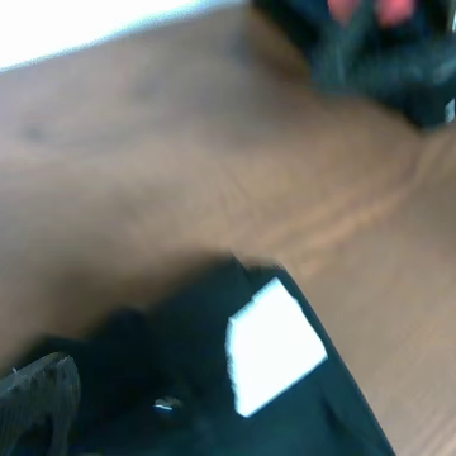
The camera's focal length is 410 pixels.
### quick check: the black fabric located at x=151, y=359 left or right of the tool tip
Left, that's it.

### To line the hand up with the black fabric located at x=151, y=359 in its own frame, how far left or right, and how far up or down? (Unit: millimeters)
Move 65 mm to the left and 86 mm down.

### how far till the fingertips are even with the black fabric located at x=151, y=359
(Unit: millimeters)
About 94 mm, forward only.

